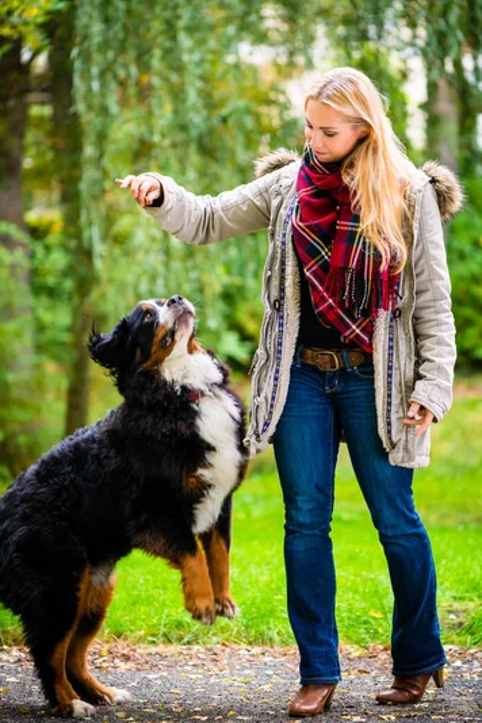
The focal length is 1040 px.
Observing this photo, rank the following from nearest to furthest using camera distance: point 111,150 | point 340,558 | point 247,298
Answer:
point 340,558, point 111,150, point 247,298

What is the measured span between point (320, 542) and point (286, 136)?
4980 mm

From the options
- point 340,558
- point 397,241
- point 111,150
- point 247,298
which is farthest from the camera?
point 247,298

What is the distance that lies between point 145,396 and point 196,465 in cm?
32

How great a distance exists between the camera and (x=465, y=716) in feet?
11.5

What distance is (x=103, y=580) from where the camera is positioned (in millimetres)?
3873

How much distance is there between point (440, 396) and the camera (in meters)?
3.44

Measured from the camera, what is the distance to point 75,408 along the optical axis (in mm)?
10183

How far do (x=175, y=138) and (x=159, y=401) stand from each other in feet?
14.2

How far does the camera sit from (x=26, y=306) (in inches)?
434

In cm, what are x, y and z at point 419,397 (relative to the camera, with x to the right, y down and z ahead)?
(58, 12, 343)

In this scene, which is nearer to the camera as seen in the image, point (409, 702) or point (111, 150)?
point (409, 702)

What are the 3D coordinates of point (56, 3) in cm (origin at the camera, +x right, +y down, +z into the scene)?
(-112, -218, 632)

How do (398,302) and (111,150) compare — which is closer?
(398,302)

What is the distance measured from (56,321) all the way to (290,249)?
8.55 metres

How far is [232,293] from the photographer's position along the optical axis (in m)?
12.5

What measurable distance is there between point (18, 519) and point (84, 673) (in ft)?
2.20

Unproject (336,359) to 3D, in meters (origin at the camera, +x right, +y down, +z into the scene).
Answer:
(0.32, -0.01, 3.52)

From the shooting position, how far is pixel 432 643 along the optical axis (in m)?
3.64

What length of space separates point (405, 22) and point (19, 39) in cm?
334

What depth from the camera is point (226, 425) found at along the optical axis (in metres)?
3.77

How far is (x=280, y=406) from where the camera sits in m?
3.52

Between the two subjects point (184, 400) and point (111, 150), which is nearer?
point (184, 400)
